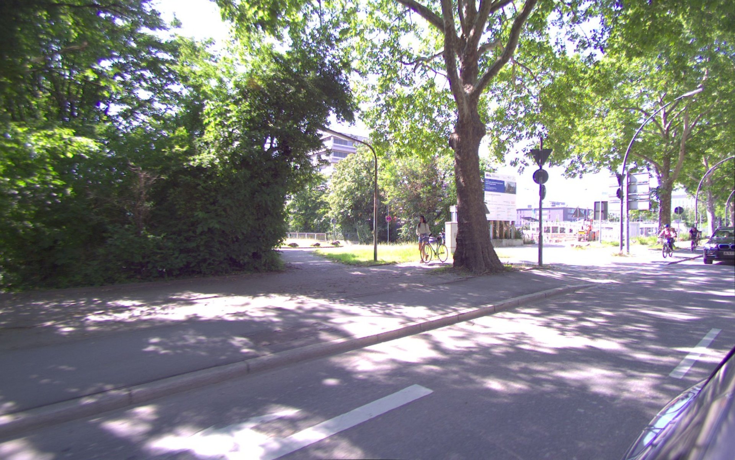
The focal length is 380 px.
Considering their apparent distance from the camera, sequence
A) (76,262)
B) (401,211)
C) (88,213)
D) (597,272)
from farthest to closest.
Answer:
(401,211) → (597,272) → (88,213) → (76,262)

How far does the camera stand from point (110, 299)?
715cm

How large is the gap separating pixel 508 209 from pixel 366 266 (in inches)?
1096

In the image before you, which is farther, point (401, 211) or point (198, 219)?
point (401, 211)

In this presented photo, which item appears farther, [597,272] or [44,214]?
[597,272]

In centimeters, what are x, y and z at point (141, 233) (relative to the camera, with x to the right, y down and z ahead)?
(-596, 20, 1023)

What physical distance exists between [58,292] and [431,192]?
36810mm

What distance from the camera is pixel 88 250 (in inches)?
397

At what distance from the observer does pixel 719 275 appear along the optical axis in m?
12.2

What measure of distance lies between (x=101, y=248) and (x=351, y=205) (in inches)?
1594

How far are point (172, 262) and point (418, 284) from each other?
5804 mm

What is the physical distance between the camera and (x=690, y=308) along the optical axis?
23.9 feet

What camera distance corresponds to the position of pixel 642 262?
55.3 feet

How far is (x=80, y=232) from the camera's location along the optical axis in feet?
29.5

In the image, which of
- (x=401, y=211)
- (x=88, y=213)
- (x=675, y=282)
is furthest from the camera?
(x=401, y=211)

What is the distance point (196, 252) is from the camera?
945 cm

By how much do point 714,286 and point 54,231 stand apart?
17361 mm

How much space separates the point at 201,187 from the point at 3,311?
169 inches

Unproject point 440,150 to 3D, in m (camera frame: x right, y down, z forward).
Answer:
(3.85, -3.54, 18.65)

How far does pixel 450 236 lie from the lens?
17.0 meters

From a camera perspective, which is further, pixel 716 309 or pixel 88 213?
pixel 88 213

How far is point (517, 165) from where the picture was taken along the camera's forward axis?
64.6 feet

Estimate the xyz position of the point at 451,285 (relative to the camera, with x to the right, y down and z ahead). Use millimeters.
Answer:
(2112, 1355, 9017)
